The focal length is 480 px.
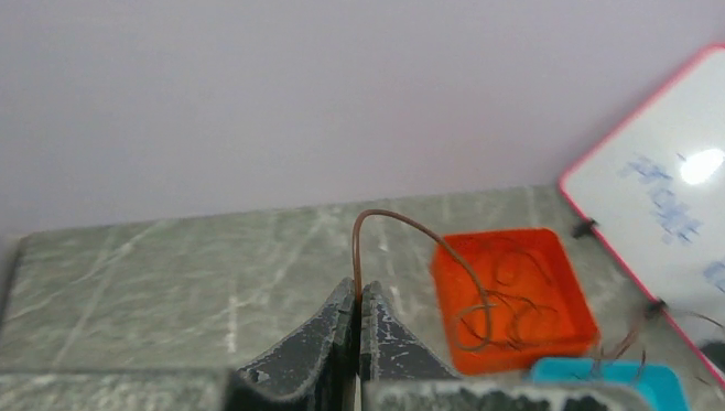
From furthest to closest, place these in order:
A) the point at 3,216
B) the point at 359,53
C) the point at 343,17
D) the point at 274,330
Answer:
1. the point at 3,216
2. the point at 274,330
3. the point at 359,53
4. the point at 343,17

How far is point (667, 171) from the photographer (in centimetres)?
66.7

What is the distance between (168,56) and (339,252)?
0.339m

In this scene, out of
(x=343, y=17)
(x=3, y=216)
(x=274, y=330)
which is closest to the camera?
(x=343, y=17)

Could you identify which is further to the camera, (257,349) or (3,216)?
(3,216)

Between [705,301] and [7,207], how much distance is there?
0.950 meters

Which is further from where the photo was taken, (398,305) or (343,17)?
(398,305)

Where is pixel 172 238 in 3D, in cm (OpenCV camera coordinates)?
(-27.6, 4.9, 70.1)

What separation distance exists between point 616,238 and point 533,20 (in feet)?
1.141

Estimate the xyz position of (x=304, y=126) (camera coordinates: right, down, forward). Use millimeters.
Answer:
(-76, -105, 641)

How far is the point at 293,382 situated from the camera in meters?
0.071

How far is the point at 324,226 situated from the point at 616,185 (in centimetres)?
45.1

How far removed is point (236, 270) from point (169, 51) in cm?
29.7

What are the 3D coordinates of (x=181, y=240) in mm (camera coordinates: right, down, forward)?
(-263, 52, 700)

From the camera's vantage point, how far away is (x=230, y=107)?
1.975 feet

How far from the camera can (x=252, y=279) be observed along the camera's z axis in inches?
26.26

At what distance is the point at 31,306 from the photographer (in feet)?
2.039

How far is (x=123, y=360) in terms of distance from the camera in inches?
23.02

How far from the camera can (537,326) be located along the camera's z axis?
0.643 meters

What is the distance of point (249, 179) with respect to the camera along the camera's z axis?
0.694m

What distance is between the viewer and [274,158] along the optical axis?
2.211 feet

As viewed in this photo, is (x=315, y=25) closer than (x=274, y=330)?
Yes

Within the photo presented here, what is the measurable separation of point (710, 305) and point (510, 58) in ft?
1.384
